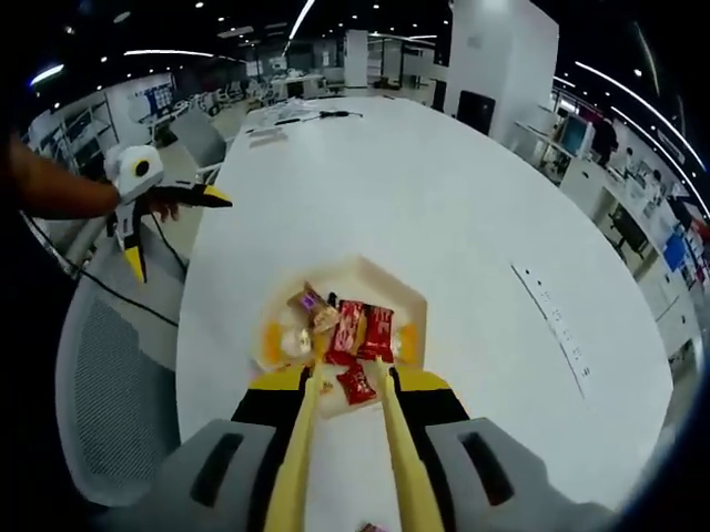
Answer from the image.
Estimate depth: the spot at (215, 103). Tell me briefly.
The spot at (215, 103) lies at roughly 178.0 inches from the camera.

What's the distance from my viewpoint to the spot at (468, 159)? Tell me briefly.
In this image, the depth of the spot at (468, 159) is roughly 26.3 inches.

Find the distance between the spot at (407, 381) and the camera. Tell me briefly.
In camera coordinates, the spot at (407, 381) has a depth of 3.4 inches.

